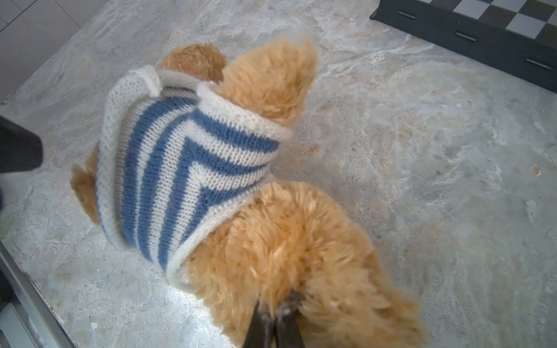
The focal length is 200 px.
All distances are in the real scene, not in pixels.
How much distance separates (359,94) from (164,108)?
0.245 metres

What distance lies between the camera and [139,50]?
1.191ft

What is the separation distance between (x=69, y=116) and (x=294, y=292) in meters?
0.463

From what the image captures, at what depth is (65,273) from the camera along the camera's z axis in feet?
0.801

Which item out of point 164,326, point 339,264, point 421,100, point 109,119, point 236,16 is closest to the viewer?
point 339,264

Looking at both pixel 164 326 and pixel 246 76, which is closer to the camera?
pixel 246 76

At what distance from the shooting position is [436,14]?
24.2 cm

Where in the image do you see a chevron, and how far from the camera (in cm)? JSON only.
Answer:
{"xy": [168, 168], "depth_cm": 9.9}

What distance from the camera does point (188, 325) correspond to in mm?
203

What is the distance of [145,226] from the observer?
4.18 inches

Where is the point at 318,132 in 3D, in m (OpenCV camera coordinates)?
(0.064, -0.066, 0.249)

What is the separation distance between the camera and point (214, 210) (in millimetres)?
98

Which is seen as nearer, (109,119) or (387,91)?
(109,119)

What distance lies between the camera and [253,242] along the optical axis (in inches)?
3.47

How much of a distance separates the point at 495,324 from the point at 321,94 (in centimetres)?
27.7

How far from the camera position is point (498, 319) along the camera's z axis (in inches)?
6.55

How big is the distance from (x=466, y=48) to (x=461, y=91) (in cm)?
5.7

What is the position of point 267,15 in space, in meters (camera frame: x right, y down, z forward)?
(-0.002, -0.279, 0.337)
